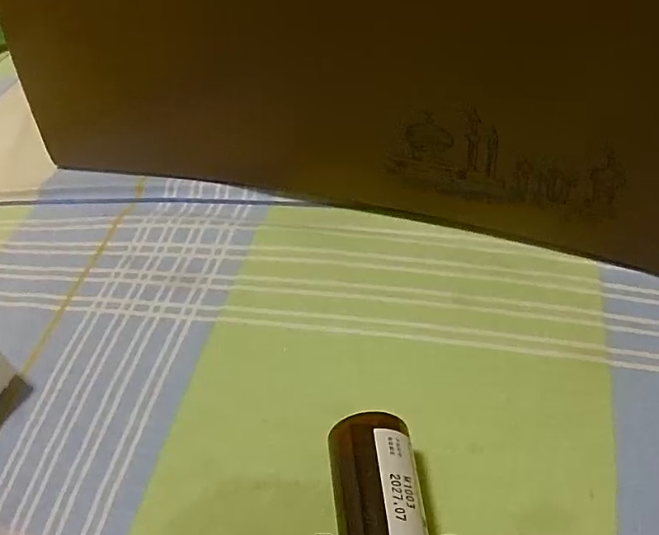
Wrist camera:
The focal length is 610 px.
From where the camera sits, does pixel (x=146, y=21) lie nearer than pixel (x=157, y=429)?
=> No.
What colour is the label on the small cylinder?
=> White
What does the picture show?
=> A dark brown cylinder with a printed label lies on a green and blue checked cloth, with a large brown box-like object with a faint line drawing behind it.
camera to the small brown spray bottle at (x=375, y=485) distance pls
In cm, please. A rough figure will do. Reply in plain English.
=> From the lens, the small brown spray bottle at (x=375, y=485) is about 14 centimetres away.
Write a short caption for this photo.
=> A small labelled cylinder lies on a checked cloth in front of a large panel.
